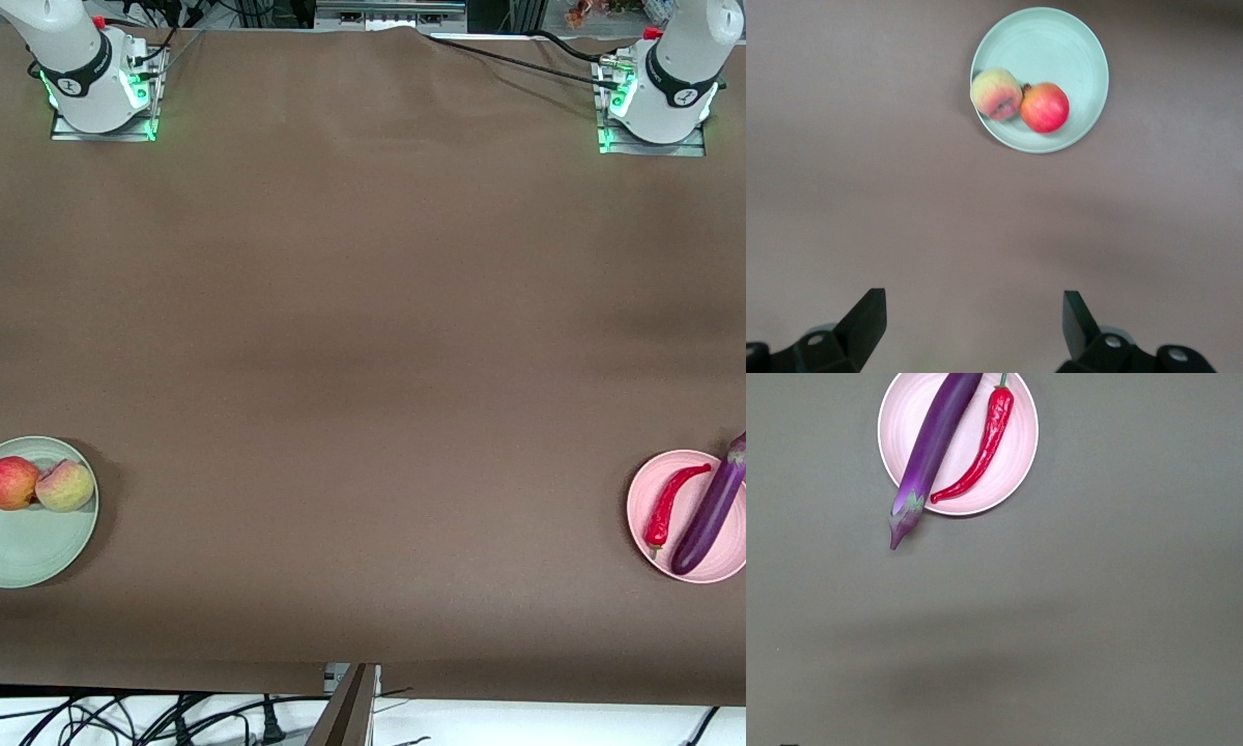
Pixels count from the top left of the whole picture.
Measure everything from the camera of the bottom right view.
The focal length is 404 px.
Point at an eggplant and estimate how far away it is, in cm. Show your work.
Location: (934, 444)
Endpoints: (915, 442), (945, 455)
Span in pixels = sqrt((945 - 915)^2 + (455 - 442)^2) = 33 px
Real span: about 3.8 cm
Distance from the camera = focal length * real span / span in pixels = 404 * 3.8 / 33 = 46.5 cm
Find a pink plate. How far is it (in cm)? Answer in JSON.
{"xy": [903, 411], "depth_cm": 50.1}
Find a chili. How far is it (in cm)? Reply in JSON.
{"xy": [982, 448], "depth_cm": 49.8}
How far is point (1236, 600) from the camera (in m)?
0.552
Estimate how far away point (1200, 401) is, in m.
0.508
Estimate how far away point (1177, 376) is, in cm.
50.3
